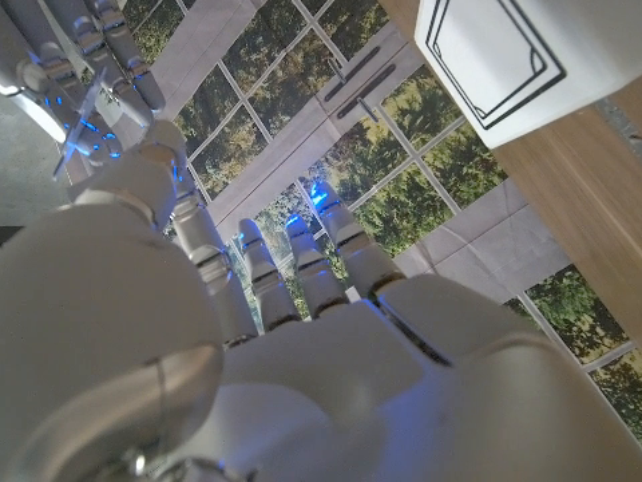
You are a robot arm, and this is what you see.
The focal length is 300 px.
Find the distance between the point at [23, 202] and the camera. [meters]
The depth is 1.104m.
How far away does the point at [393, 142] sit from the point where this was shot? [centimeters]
Approximately 57.3cm.
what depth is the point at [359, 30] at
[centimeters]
I'd say 58.8cm.
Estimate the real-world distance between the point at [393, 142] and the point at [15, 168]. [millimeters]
~1307mm
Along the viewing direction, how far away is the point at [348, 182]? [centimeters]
I'd estimate 59.4cm.
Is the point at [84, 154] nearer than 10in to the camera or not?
Yes.
